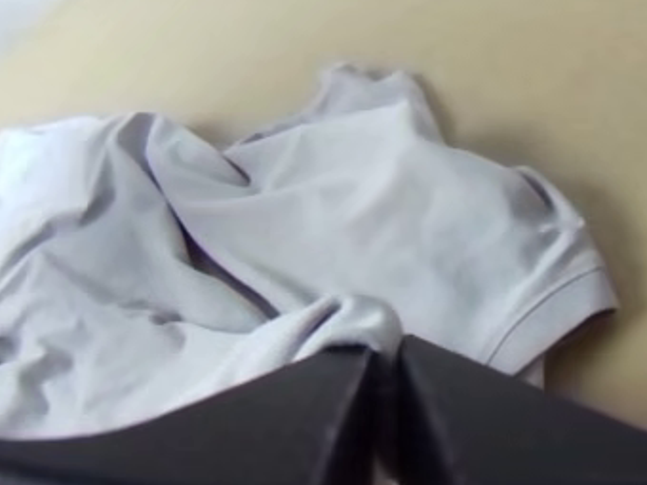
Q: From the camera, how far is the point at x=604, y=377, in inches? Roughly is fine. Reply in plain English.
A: The depth of the point at x=604, y=377 is 10 inches.
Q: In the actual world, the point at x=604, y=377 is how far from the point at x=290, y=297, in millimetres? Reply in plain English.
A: The straight-line distance between the point at x=604, y=377 and the point at x=290, y=297 is 156 millimetres.
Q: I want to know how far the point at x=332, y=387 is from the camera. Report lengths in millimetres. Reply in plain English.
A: The distance between the lens and the point at x=332, y=387 is 77 millimetres.
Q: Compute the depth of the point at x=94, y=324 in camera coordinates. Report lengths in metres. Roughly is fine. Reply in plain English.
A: The z-distance from the camera to the point at x=94, y=324 is 0.37 metres.
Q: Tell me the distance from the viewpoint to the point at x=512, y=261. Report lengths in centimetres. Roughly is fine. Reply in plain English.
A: The camera sees the point at x=512, y=261 at a depth of 30 centimetres.
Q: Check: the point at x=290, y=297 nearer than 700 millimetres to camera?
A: Yes
